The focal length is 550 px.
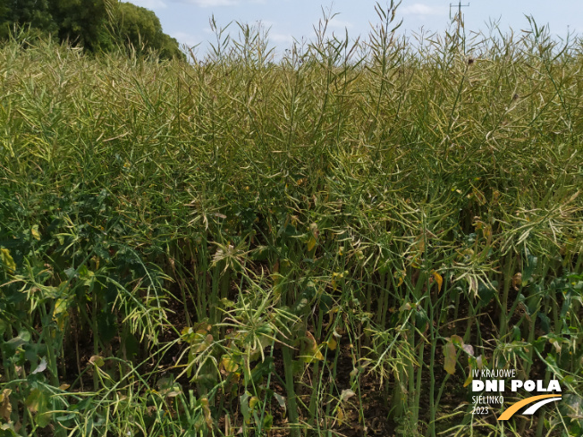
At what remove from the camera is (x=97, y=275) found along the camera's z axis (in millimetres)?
1779

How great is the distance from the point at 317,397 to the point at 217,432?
19.6 inches

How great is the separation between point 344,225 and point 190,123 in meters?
0.66

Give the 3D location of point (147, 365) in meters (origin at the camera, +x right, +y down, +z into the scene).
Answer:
(-0.63, 0.65, 2.41)

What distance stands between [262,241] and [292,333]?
531 millimetres

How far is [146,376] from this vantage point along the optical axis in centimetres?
233

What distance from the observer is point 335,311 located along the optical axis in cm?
194

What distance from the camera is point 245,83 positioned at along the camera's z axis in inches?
92.9

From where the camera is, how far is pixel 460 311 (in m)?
2.81

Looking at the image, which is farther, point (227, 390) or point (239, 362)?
point (227, 390)

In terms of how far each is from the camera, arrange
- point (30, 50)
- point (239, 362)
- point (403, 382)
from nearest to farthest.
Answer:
point (239, 362)
point (403, 382)
point (30, 50)

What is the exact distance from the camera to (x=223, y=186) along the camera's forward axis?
196 centimetres

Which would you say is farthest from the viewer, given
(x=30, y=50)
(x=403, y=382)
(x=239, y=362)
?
(x=30, y=50)

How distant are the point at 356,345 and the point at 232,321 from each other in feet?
1.72

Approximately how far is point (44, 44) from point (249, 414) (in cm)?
241

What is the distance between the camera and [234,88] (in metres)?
2.12

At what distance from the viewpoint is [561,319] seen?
74.5 inches

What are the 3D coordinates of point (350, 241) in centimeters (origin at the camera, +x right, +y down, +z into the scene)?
(21, 8, 197)

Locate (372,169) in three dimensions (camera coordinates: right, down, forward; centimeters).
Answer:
(28, -17, 189)

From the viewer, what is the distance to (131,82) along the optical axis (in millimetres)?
2193

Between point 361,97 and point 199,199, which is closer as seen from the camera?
point 199,199

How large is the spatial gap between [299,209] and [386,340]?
21.0 inches

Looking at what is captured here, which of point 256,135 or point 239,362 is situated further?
point 256,135
